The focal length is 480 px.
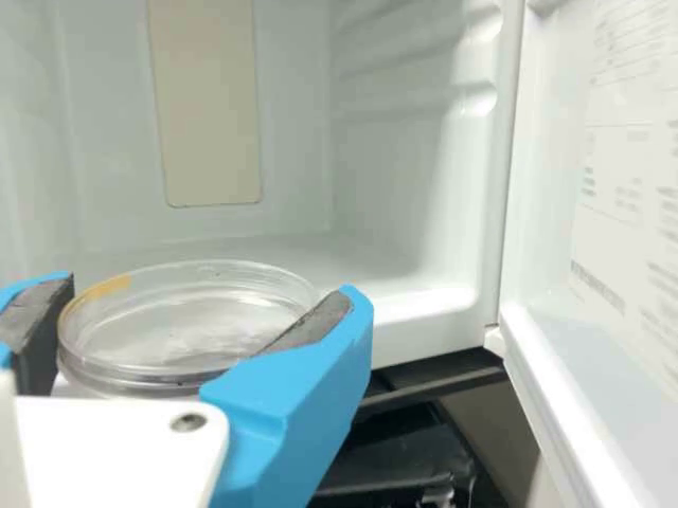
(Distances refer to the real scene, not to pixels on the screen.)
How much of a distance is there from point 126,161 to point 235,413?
436 millimetres

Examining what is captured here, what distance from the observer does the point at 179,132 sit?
461 mm

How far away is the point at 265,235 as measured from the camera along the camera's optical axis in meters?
0.508

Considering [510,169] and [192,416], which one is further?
[510,169]

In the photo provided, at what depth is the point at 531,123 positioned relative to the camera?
0.276m

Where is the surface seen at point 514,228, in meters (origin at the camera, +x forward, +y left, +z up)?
(0.299, -0.109, 0.016)

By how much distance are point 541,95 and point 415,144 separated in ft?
0.390

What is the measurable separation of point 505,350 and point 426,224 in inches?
4.33

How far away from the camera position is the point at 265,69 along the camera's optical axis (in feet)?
1.554

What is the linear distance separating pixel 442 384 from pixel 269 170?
29.0cm

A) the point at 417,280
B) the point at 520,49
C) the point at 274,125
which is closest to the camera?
the point at 520,49

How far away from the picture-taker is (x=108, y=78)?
1.409ft

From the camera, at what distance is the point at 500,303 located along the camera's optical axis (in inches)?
12.59

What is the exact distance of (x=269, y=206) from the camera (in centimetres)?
50.9

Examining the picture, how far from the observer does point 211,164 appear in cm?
47.7

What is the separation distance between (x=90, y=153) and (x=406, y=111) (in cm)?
28.7

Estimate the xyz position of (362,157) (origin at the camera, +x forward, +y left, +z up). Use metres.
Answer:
(0.454, -0.023, 0.091)

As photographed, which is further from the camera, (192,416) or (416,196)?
(416,196)

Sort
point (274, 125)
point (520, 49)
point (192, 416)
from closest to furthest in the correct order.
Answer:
1. point (192, 416)
2. point (520, 49)
3. point (274, 125)

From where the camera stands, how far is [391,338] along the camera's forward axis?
0.307m

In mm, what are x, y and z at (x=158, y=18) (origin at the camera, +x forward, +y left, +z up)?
(430, 162, 211)
